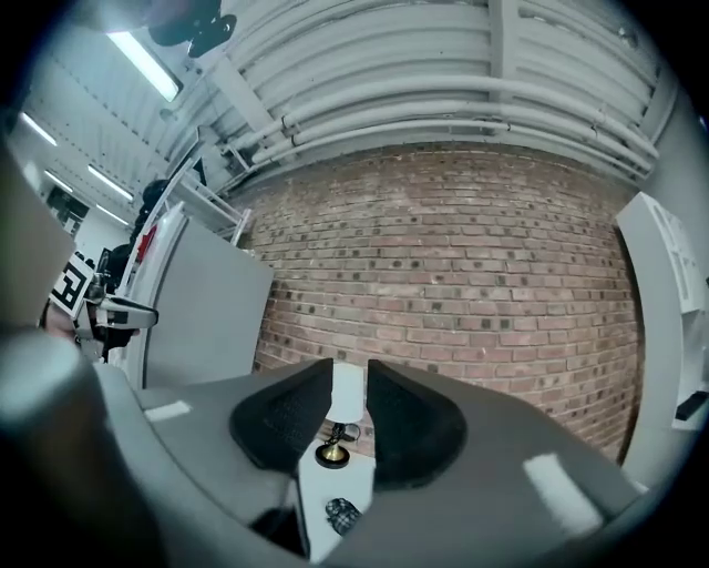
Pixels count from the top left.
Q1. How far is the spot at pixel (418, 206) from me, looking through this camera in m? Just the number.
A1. 0.781

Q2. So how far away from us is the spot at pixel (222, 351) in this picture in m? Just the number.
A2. 0.558

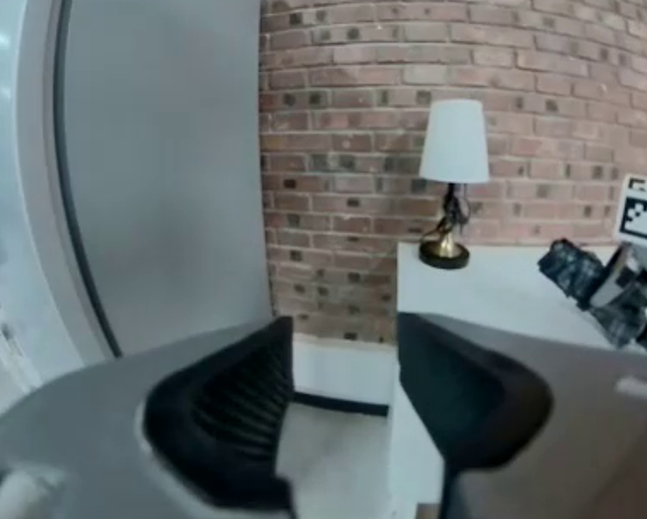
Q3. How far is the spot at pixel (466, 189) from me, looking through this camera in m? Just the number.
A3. 0.610

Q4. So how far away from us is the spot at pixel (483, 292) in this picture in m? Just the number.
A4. 0.489

